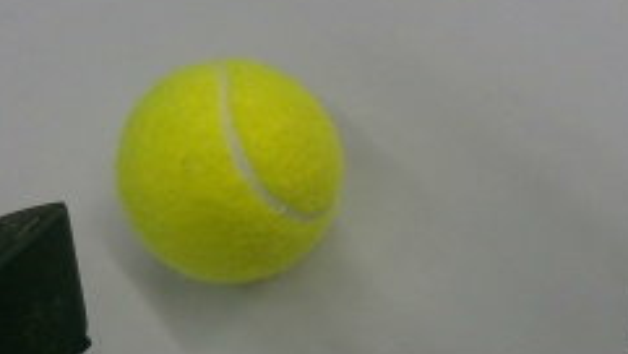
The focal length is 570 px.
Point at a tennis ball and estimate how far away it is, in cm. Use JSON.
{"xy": [230, 173], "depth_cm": 14.3}
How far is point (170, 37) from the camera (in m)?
0.249
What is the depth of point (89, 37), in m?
0.250
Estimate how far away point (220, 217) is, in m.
0.146
